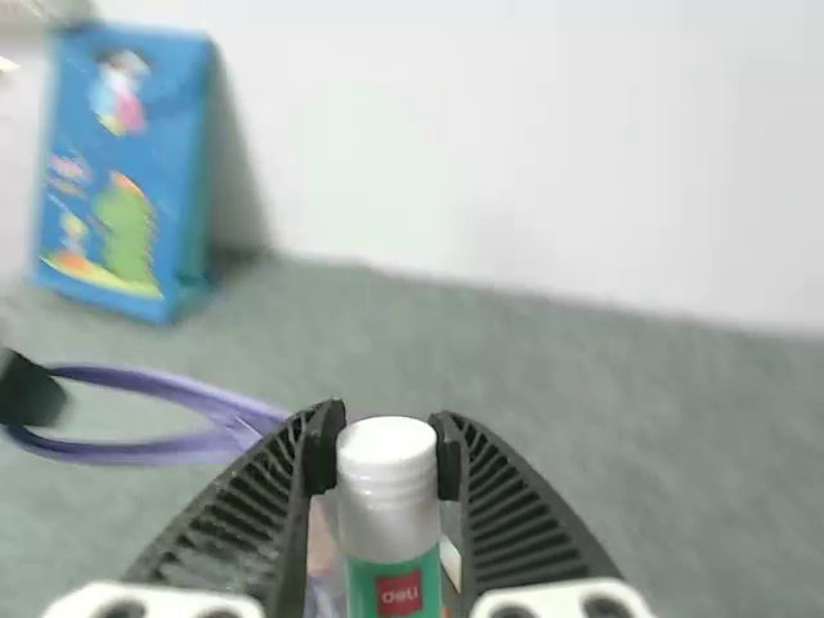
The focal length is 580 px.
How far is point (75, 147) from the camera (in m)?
0.575
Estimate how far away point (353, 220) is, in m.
0.594
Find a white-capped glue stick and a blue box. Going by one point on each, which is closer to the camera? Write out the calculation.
White-capped glue stick: at (386, 496), depth ≈ 11.3 cm
Blue box: at (124, 175), depth ≈ 56.1 cm
Depths: 11.3 < 56.1
Answer: white-capped glue stick
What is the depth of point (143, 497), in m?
0.400
